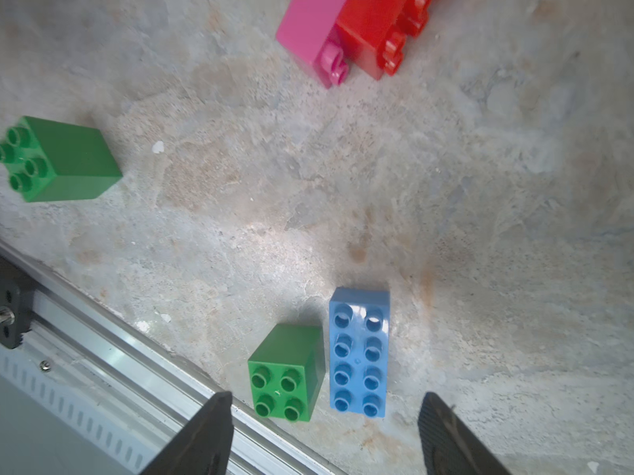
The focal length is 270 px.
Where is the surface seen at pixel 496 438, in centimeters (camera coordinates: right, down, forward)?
(10.5, 10.9, 14.7)

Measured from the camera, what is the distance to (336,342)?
0.459 ft

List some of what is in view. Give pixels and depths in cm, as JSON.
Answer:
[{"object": "blue brick", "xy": [359, 354], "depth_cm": 14.1}]

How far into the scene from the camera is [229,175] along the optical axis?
6.42 inches

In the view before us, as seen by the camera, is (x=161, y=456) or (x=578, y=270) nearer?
(x=161, y=456)

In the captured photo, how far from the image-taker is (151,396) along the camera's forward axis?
216 mm

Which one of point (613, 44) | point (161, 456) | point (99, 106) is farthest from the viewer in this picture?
point (99, 106)

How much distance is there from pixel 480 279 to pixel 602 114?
81 millimetres

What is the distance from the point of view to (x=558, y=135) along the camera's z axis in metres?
0.117

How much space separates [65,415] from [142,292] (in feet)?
0.534

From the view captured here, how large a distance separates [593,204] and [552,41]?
68mm

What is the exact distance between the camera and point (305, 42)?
109 mm

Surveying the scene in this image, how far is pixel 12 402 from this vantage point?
0.868 ft

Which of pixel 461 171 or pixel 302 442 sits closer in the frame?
pixel 461 171

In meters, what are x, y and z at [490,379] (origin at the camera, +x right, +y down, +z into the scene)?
(0.097, 0.074, 0.143)

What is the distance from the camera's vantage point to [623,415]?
0.128 m

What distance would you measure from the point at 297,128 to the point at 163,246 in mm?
118

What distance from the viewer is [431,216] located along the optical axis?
0.137 m
